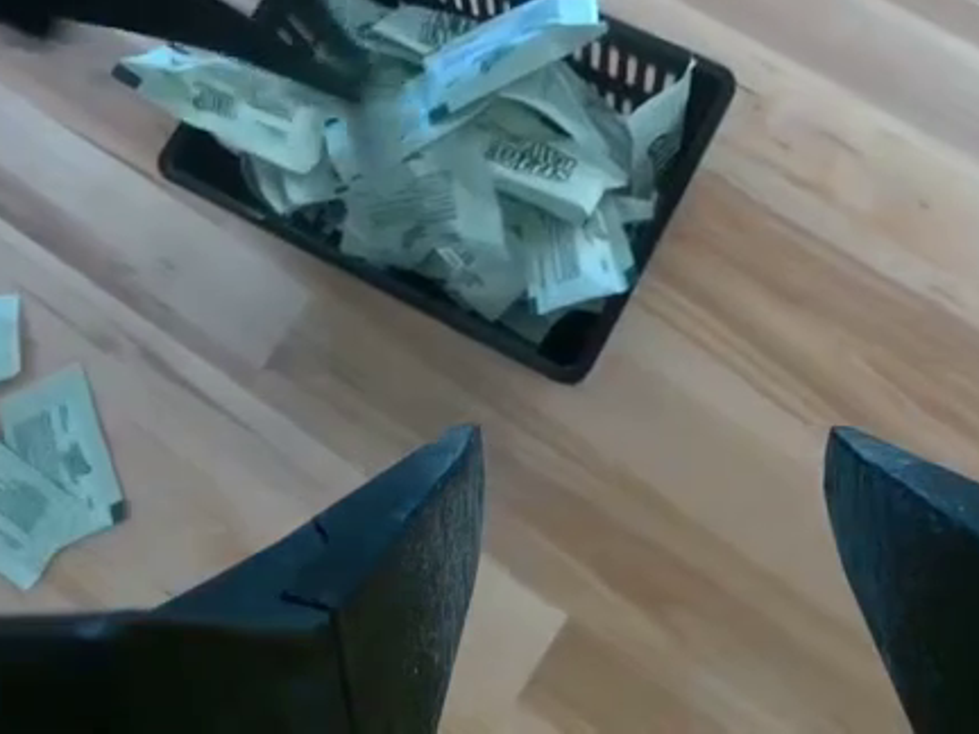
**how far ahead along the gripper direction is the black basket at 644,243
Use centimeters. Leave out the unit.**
12.8

